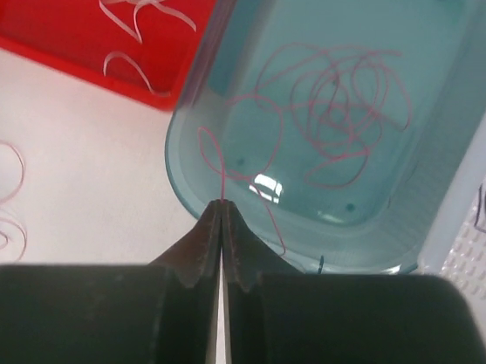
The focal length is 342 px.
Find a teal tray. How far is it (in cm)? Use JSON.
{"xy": [195, 108], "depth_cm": 33.5}
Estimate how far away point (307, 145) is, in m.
0.375
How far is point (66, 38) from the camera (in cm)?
44.3
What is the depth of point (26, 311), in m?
0.031
